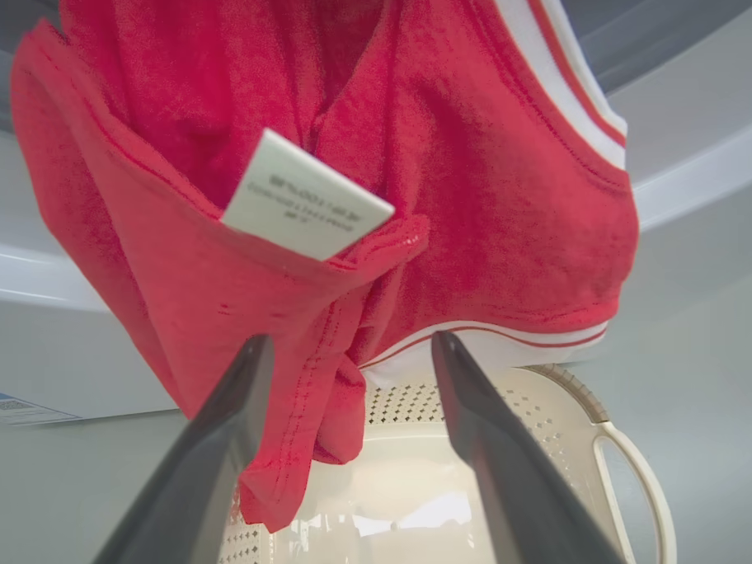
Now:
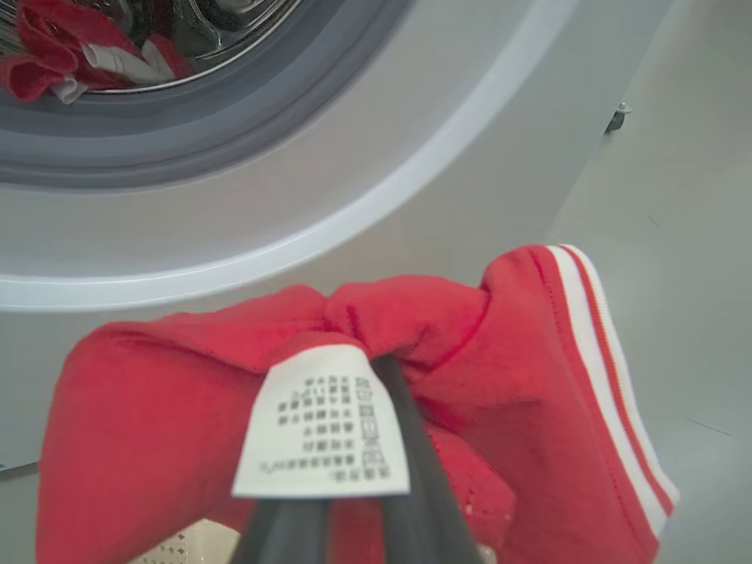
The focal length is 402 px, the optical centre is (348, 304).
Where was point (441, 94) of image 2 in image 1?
[702, 86]
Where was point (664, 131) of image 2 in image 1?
out of view
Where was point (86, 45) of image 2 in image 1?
out of view
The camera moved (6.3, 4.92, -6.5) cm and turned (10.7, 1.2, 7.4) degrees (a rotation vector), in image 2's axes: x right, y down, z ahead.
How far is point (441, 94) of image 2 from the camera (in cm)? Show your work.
In image 1: (702, 86)
Lens distortion: too large to triangulate
Depth by eye ≈ 21.9 cm
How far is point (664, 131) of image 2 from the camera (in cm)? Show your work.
In image 1: out of view, so can't triangulate
Depth by eye ≈ 89.8 cm
